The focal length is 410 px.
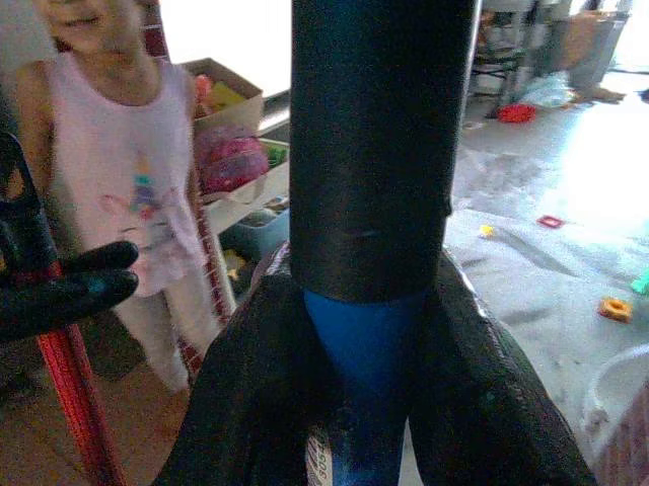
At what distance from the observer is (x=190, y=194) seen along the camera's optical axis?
33.28 inches

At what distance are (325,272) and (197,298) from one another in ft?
2.98

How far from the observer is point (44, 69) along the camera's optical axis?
0.60 meters

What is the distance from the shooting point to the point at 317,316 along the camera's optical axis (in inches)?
2.56

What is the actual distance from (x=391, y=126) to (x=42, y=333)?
231mm

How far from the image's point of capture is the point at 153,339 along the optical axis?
93.8cm

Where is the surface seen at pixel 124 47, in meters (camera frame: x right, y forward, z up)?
(-0.287, 0.581, 0.274)

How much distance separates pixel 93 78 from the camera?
1.987 feet

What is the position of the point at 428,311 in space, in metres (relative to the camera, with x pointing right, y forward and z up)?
(0.017, 0.068, -0.012)

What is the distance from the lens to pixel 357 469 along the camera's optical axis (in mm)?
79

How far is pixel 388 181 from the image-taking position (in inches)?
2.20

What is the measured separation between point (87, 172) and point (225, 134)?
47.4cm

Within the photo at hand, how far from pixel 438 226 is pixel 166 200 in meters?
0.74

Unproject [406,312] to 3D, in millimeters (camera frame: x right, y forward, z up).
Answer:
(12, 63, -11)

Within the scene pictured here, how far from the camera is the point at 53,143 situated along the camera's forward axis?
64.2 cm

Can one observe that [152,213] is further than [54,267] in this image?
Yes

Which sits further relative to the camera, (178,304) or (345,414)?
(178,304)

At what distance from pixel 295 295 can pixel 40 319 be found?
200mm

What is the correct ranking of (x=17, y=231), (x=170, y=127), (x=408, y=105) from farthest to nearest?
(x=170, y=127) > (x=17, y=231) > (x=408, y=105)

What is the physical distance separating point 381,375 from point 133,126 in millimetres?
696

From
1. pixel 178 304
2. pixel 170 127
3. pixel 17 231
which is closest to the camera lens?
pixel 17 231

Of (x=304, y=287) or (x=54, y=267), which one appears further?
(x=54, y=267)

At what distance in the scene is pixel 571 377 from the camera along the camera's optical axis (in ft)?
3.43
